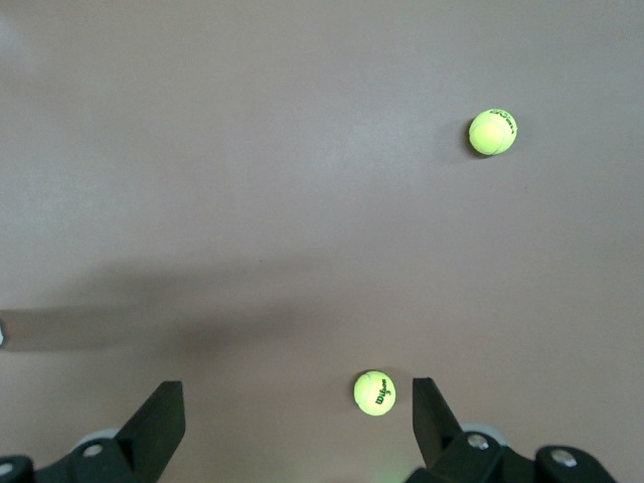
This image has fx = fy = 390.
Measure how far the Wilson-marked ball at (x=374, y=393) and pixel (x=397, y=281) are from each other. Use meters. A rough figure will do. Tell me briefly. 0.19 m or so.
Measure how far pixel (x=572, y=19) and pixel (x=10, y=169) are from each other. Use meters. A rough figure will do. Tell me briefly. 0.92 m or so.
Measure how far pixel (x=78, y=276) and pixel (x=97, y=463) are from each other. Use meters. A rough figure will do. Tell me briefly. 0.65 m or so.
Measure how far pixel (x=69, y=191) and pixel (x=629, y=267) are from each other. Use meters. A rough figure will do. Tell me briefly. 0.94 m or so.
What distance is the Wilson-marked ball at (x=374, y=393) from the camera at, in meters? A rough figure will do. Tell me briefly. Roughly 0.63 m.
